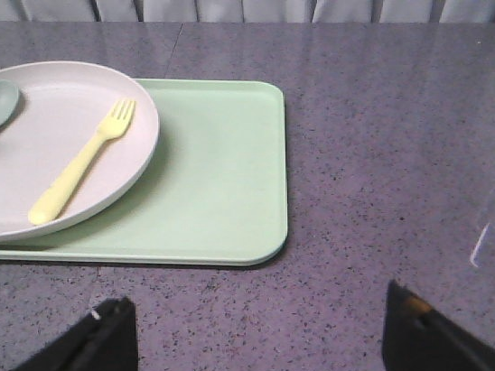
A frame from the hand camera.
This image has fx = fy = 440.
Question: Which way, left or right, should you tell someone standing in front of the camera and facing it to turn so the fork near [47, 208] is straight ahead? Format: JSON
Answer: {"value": "right"}

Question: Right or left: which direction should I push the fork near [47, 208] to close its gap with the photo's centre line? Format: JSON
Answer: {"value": "right"}

